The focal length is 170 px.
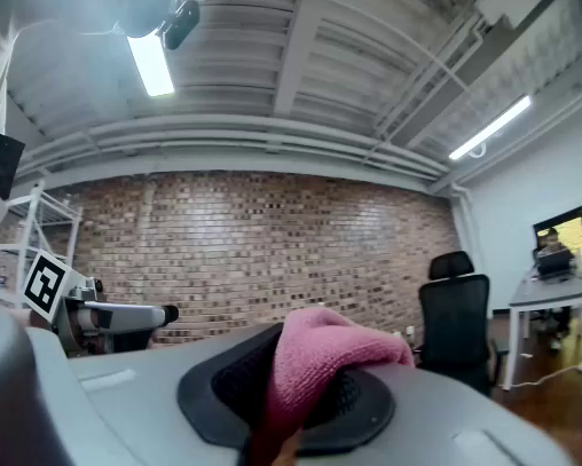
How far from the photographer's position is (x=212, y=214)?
149.9 cm

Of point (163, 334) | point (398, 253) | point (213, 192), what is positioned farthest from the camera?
point (398, 253)

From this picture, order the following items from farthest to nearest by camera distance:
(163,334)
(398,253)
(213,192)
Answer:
(398,253), (213,192), (163,334)

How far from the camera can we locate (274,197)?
68.28 inches

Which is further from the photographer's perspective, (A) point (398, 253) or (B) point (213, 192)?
(A) point (398, 253)

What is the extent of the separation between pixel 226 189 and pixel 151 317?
1647 mm

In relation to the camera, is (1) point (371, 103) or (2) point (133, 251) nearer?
(2) point (133, 251)

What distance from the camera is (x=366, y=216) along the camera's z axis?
6.744ft

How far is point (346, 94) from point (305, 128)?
0.642 metres

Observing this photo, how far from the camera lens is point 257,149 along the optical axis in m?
1.834

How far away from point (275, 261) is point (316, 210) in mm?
723

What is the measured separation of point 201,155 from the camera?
1.620 metres

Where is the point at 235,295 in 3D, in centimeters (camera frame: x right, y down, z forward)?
(-47.2, 53.1, 137.1)

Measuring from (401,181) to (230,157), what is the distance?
2507mm

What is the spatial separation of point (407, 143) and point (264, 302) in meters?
2.430

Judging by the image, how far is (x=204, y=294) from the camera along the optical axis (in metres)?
1.296

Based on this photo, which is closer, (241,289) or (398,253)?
(241,289)

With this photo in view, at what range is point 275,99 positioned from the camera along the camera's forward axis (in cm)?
130.3

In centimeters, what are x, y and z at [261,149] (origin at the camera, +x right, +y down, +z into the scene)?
(-33.1, -95.1, 185.0)

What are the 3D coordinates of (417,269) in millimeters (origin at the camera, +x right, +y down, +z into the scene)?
(1842, 520, 2145)

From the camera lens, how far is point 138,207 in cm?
130.6

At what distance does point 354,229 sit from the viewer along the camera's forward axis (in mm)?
1944

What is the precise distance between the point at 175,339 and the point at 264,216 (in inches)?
52.73
